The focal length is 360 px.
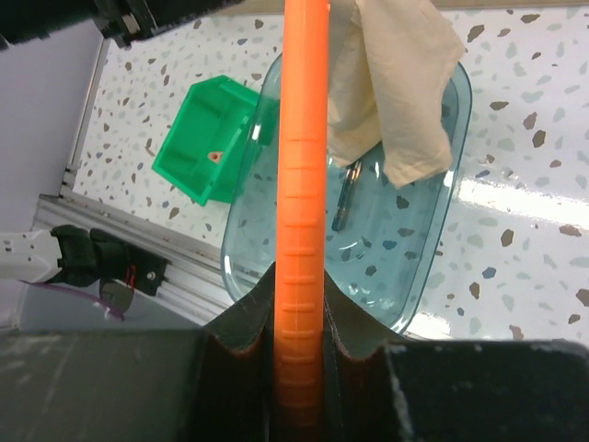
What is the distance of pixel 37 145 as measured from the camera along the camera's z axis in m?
0.747

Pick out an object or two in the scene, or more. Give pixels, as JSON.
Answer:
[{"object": "hanger", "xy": [303, 138]}]

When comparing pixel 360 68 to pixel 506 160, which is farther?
pixel 506 160

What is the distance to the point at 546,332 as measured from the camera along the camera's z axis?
0.398m

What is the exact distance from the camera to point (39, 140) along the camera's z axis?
29.44 inches

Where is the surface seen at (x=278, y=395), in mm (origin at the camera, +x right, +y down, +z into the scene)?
(-5, 37, 78)

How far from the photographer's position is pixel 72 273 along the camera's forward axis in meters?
0.547

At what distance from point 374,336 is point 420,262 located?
1.099ft

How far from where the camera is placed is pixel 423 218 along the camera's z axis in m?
0.460

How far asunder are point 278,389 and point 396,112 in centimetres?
29.7

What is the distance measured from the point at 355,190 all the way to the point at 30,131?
0.683m

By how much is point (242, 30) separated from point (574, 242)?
565 mm

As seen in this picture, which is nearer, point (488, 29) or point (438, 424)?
point (438, 424)

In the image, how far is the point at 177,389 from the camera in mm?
33

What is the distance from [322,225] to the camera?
7.6 cm

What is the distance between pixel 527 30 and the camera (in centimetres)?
42.7

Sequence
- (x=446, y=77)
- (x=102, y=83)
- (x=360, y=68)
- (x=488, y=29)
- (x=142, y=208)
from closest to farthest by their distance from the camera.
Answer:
(x=360, y=68) → (x=446, y=77) → (x=488, y=29) → (x=142, y=208) → (x=102, y=83)

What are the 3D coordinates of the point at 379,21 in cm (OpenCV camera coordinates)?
(5.8, -15.1, 26.5)
